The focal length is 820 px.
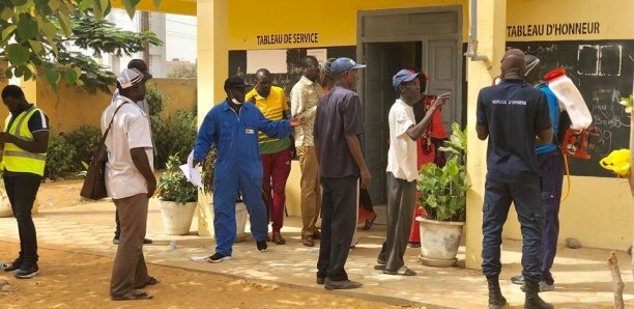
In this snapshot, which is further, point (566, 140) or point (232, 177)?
point (232, 177)

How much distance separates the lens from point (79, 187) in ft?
48.8

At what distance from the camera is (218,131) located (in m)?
7.80

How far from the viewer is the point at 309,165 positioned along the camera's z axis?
848cm

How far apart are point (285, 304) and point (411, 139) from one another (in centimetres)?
172

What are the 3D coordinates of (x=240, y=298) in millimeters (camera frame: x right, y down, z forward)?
(-608, 1146, 6555)

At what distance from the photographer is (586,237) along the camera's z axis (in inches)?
328

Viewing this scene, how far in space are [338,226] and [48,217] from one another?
575 cm

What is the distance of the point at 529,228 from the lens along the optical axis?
571 centimetres

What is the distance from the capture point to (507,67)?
5.75m

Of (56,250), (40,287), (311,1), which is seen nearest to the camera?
(40,287)

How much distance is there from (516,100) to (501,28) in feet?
4.70

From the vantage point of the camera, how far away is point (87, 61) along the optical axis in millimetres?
16953

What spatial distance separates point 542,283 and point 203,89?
4204mm

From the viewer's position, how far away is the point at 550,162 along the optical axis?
6234mm

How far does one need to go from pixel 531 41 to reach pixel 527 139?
3135 mm

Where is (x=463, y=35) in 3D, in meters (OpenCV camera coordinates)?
(1.62, -1.31, 9.08)

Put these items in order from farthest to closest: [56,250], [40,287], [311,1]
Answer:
[311,1]
[56,250]
[40,287]

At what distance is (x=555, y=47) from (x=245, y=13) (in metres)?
4.28

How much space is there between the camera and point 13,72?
20.8ft

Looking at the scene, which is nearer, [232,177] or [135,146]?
[135,146]

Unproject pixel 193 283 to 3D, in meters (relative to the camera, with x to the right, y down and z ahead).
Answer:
(-1.06, 1.11, 7.04)

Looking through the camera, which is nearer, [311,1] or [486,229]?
[486,229]
